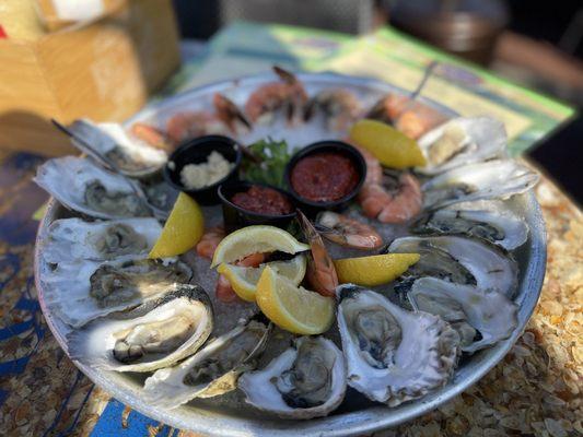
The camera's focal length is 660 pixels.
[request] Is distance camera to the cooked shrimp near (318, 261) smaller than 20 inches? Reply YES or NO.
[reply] YES
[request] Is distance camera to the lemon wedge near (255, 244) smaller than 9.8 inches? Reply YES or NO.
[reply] NO
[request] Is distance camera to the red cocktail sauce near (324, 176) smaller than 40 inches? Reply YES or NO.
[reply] YES
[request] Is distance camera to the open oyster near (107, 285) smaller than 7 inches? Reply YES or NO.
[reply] NO
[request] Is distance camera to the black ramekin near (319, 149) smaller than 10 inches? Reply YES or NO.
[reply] NO
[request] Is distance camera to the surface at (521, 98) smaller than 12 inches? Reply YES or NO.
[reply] NO
